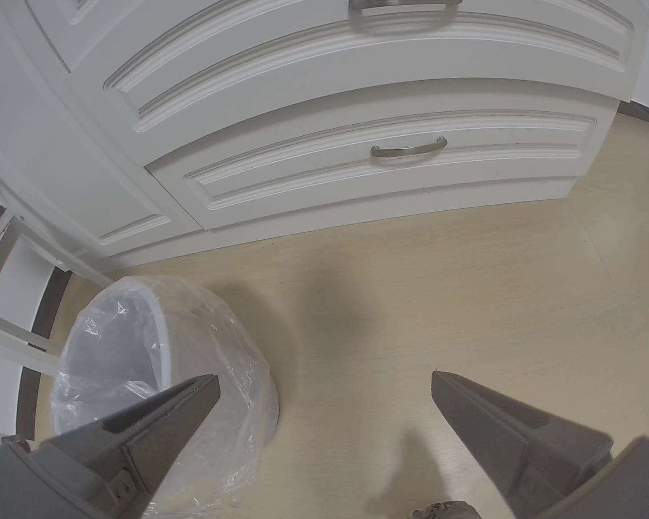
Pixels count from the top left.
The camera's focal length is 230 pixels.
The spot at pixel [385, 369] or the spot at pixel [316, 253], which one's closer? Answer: the spot at pixel [385, 369]
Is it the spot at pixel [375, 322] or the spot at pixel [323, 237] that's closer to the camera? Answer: the spot at pixel [375, 322]
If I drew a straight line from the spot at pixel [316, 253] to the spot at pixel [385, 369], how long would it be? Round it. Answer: 24 centimeters
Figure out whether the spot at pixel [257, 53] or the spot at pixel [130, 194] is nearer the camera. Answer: the spot at pixel [257, 53]
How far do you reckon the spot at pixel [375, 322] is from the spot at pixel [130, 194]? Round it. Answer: 50 centimeters
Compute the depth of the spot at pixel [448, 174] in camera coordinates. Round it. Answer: 33 centimeters
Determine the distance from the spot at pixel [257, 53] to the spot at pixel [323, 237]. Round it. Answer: 33 centimeters
